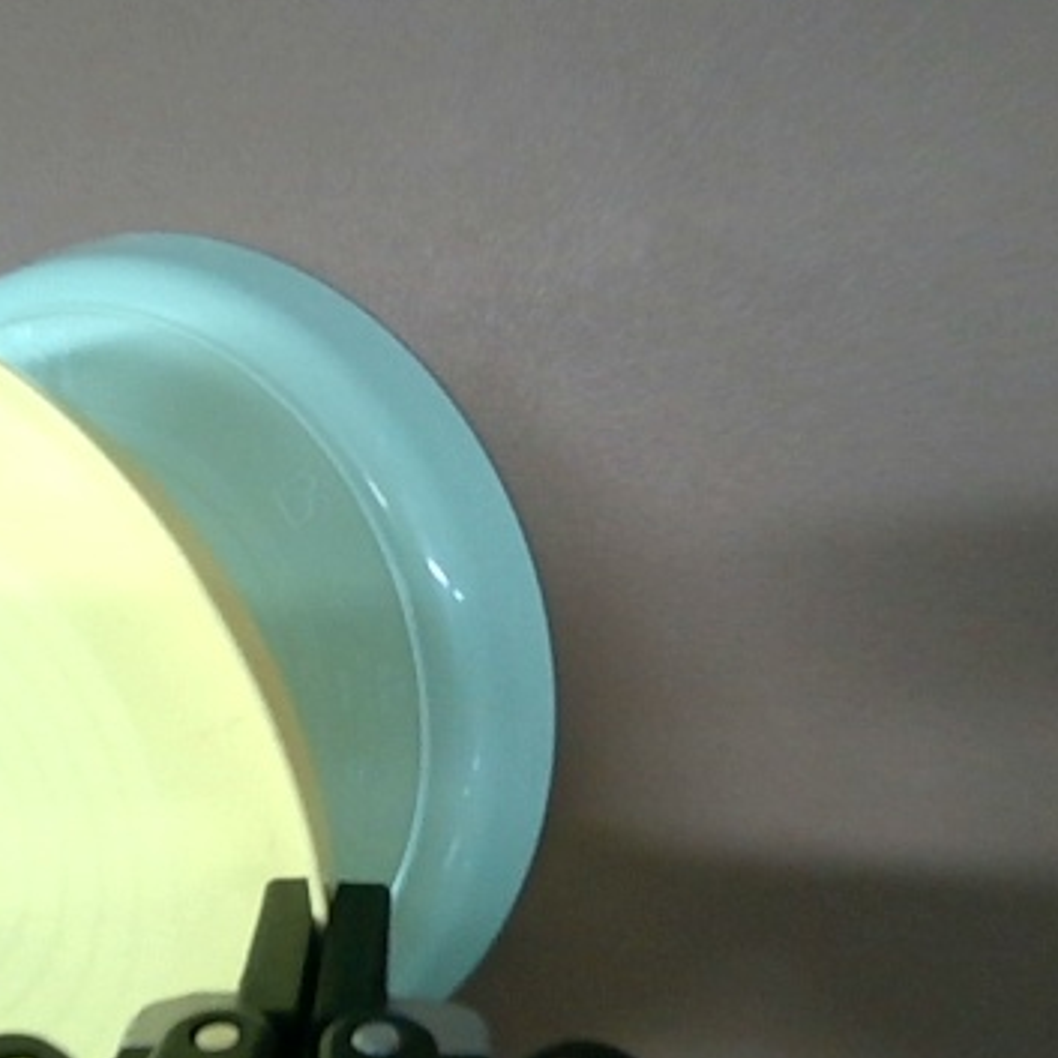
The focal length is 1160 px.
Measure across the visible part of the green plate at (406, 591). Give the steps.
Physical span ≈ 14.7 cm
Edges: (115, 240), (532, 855)
Apparent span = √((532 - 115)² + (855 - 240)²) = 743 px
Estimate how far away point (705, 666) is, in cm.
20.0
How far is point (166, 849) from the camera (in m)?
0.174
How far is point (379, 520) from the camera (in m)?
0.207
